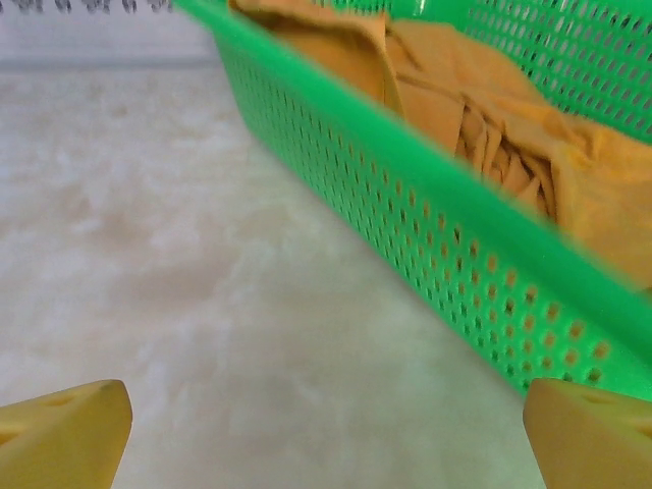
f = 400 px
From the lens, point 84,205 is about 24.3 cm away.
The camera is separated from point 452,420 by 16.2 cm.
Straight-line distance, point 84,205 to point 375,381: 20.2 cm.
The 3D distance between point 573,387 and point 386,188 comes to 10.0 cm.
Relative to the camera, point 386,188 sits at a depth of 16.3 cm.
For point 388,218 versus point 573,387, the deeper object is point 388,218.
